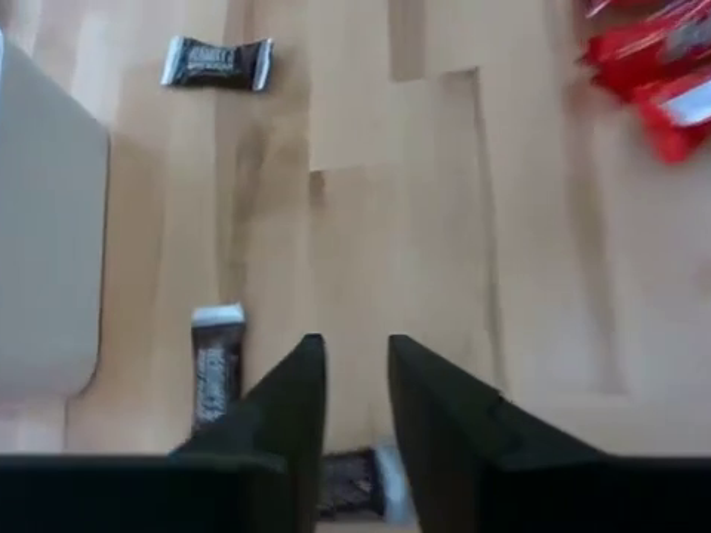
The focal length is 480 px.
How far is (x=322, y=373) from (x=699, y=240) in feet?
0.60

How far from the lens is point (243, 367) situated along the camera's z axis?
0.23 meters

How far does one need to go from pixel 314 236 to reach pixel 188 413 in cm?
10.9

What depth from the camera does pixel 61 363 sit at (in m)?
0.23

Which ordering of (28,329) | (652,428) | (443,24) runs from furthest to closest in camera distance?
1. (443,24)
2. (28,329)
3. (652,428)

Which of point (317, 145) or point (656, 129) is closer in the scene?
point (656, 129)

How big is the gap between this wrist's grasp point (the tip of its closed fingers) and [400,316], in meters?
0.11

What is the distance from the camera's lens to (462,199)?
0.741 ft

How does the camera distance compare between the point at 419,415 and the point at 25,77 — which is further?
the point at 25,77

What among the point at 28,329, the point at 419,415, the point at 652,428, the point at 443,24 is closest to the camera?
the point at 419,415

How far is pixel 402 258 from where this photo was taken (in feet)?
0.74

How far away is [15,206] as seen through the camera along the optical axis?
0.21 metres

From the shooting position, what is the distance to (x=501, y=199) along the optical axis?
221 millimetres

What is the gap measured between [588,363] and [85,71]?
34.7cm

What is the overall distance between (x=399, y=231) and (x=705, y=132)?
125 mm

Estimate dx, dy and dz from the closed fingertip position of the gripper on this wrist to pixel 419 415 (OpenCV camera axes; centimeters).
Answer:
(1.0, 0.5, -2.9)

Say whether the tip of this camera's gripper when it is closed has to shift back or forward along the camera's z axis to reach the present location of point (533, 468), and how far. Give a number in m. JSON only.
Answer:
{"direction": "back", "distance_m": 0.060}

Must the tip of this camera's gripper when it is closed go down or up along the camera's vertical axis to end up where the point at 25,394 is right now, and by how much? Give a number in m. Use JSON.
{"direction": "down", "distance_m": 0.041}

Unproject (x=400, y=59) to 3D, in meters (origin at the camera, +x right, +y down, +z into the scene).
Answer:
(0.023, -0.107, 0.252)

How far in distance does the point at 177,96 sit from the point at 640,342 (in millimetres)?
273

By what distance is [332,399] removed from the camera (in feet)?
0.71

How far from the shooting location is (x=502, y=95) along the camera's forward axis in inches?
9.19

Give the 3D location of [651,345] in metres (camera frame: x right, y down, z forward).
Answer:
(0.113, 0.031, 0.193)

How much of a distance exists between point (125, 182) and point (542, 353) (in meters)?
0.24

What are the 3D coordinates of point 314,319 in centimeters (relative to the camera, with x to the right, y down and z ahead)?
(-2.0, 2.5, 22.9)

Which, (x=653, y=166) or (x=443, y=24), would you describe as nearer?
(x=653, y=166)

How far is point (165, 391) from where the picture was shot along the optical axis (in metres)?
0.24
